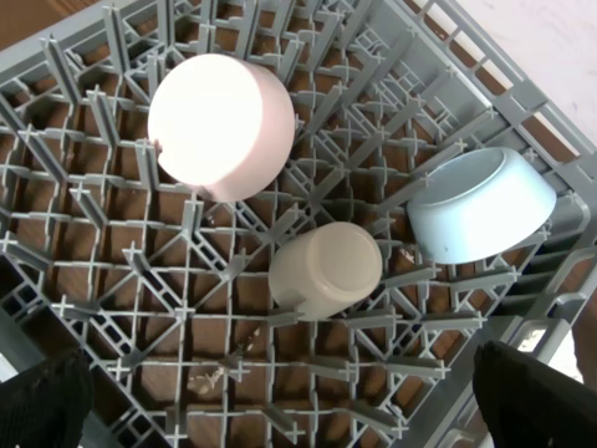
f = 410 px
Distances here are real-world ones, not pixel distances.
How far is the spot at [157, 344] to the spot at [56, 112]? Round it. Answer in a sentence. As the crow flies, the spot at [157, 344] to the spot at [56, 112] is 0.23 meters.
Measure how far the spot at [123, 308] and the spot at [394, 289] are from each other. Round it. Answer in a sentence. The estimated distance from the spot at [394, 289] to the spot at [123, 308] is 0.24 meters.
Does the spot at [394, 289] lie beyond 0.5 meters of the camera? nope
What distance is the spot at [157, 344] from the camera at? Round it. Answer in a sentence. The camera sees the spot at [157, 344] at a depth of 0.32 meters.
